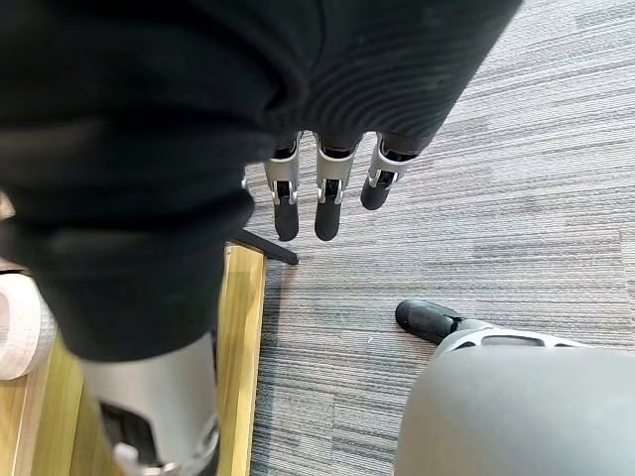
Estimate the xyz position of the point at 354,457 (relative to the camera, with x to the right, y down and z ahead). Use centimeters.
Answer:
(8.1, 37.7, 54.4)

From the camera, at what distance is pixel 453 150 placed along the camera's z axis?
574mm

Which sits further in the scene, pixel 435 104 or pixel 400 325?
pixel 400 325

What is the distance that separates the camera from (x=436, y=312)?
0.513 m

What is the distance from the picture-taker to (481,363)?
126 millimetres

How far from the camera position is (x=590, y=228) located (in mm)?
461

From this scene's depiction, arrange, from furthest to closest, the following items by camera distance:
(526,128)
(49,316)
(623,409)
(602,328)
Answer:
(526,128)
(602,328)
(49,316)
(623,409)

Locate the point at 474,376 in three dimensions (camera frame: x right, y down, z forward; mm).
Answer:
(66, 50, 120)

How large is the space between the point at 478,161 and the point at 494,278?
8.48 inches

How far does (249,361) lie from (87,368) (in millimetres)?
558

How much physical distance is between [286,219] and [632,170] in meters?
0.594

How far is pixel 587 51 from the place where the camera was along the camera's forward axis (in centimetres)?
50.6

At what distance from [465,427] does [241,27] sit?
0.426ft

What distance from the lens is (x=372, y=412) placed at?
547 millimetres

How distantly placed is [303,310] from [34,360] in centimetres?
46.0

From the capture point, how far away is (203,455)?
0.065 metres

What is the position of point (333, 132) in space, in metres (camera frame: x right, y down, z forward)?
(0.006, -0.031, 0.078)

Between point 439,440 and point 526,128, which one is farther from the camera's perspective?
point 526,128

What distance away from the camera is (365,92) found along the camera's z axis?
6.5cm

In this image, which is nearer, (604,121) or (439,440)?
(439,440)

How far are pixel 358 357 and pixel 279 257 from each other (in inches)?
10.02

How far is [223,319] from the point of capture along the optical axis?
0.605 m

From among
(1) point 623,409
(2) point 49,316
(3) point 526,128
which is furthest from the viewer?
(3) point 526,128
